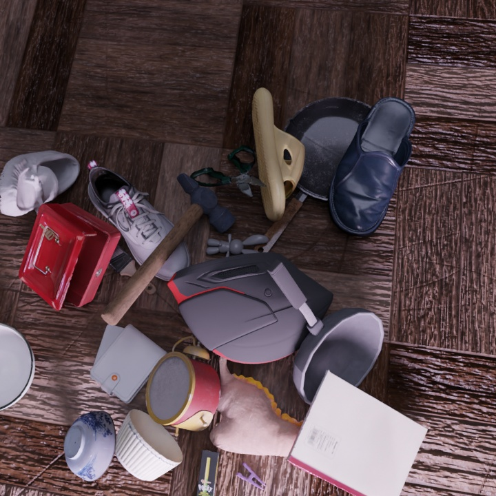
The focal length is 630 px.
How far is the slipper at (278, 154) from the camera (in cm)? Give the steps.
Opposite edges: (260, 87), (279, 219)
True span across the line of sight ≈ 23.8 cm
Span in the image = √((279 - 260)² + (219 - 87)²) = 133 px
Depth = focal length · true span / span in the image = 630 · 23.8 / 133 = 112.7 cm
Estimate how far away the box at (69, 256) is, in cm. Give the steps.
Opposite edges: (87, 211), (46, 303)
True span across the line of sight ≈ 17.6 cm
Span in the image = √((87 - 46)² + (303 - 211)²) = 101 px
Depth = focal length · true span / span in the image = 630 · 17.6 / 101 = 109.8 cm
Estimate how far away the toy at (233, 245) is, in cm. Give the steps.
Opposite edges: (207, 242), (268, 242)
True span across the line of sight ≈ 11.1 cm
Span in the image = 268 - 207 = 61 px
Depth = focal length · true span / span in the image = 630 · 11.1 / 61 = 114.6 cm
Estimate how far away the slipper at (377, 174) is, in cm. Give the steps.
Opposite edges: (402, 99), (345, 232)
True span across the line of sight ≈ 25.0 cm
Span in the image = √((402 - 345)² + (232 - 99)²) = 145 px
Depth = focal length · true span / span in the image = 630 · 25.0 / 145 = 108.6 cm
